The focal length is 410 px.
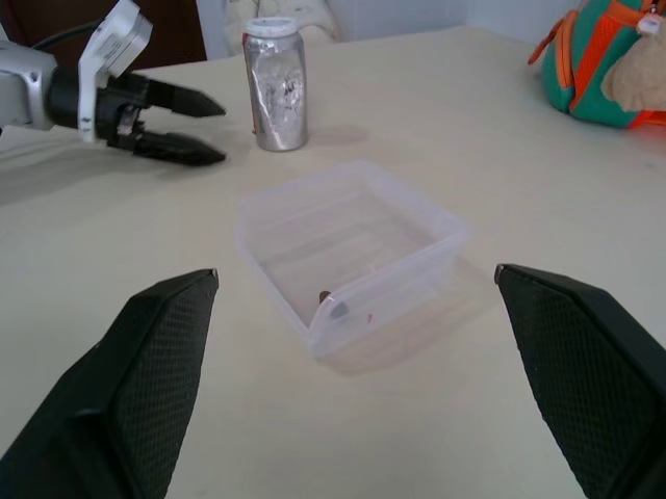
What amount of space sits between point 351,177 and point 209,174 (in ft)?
0.457

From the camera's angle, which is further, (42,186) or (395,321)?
(42,186)

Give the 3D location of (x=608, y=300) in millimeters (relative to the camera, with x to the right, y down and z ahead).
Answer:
(50, 9, 72)

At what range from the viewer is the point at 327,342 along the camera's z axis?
21.4 cm

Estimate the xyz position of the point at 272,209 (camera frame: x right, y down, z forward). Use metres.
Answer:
(-0.035, -0.025, 0.269)

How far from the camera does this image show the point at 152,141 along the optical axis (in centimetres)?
34.5

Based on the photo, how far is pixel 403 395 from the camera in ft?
0.638

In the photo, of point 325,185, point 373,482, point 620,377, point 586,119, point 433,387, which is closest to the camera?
point 620,377

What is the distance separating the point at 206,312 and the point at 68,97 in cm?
30.7

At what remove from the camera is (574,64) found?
436 mm

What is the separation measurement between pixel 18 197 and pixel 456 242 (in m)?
0.336

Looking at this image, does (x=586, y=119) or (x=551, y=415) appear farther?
(x=586, y=119)

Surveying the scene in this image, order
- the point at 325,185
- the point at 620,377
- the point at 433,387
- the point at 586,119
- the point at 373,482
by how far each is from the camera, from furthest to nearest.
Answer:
the point at 586,119
the point at 325,185
the point at 433,387
the point at 373,482
the point at 620,377

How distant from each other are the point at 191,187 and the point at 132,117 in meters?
0.072

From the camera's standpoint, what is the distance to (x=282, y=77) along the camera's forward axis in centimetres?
36.3

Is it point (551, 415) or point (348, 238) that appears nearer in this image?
point (551, 415)

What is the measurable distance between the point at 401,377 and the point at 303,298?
73 millimetres

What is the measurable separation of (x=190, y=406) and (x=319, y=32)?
1.182m

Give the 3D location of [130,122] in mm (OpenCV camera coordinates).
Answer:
(-157, -101, 331)

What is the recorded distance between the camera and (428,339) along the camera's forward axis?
0.731 feet

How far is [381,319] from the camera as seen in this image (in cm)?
22.6

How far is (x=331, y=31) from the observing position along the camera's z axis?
113.0 centimetres

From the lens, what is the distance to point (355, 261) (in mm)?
271
